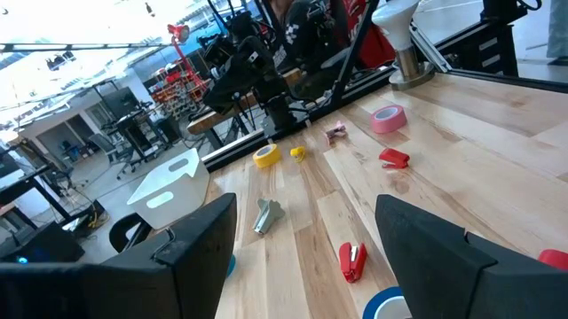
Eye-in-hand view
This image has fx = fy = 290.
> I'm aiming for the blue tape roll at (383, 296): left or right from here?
Right
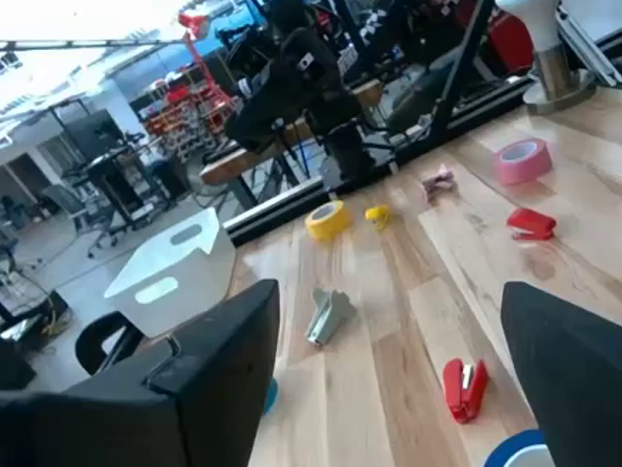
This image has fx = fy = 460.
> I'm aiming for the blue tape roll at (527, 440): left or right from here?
Right
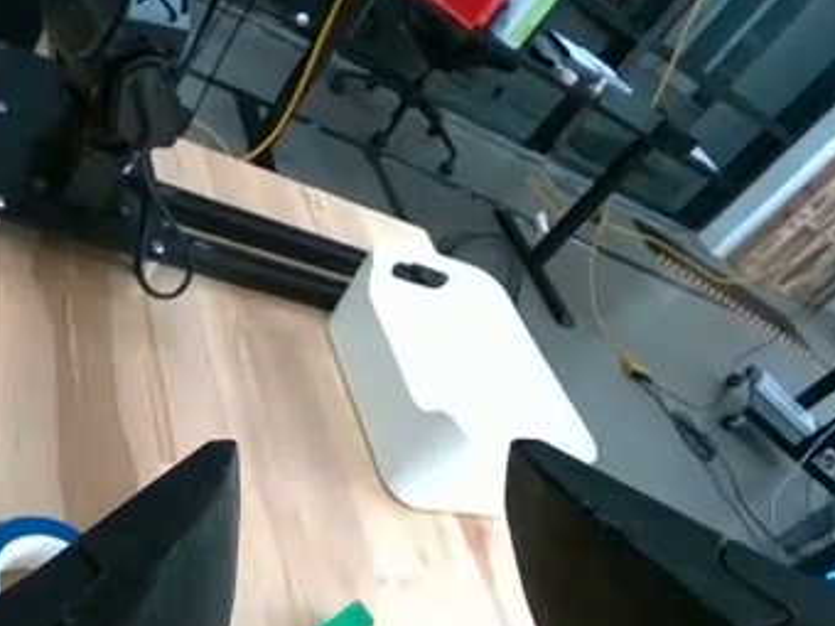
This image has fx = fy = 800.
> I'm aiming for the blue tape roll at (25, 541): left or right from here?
Left
